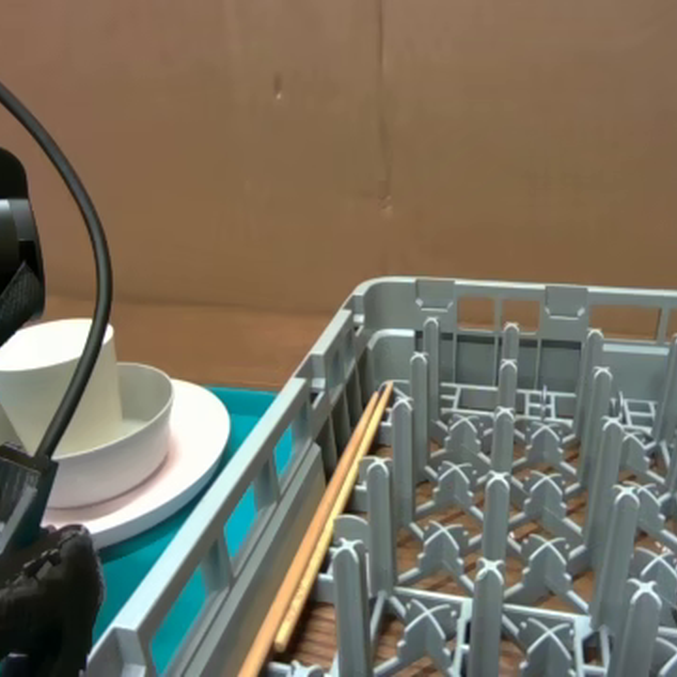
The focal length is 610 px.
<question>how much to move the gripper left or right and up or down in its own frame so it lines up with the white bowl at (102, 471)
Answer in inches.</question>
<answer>Shift 6.7in left and 6.0in down.</answer>
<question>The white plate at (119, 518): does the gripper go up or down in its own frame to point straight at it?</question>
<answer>Go down.</answer>
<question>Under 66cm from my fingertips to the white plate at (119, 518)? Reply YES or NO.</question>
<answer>YES</answer>
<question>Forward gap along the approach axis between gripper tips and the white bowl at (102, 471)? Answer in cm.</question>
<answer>22.1cm along the approach axis.</answer>
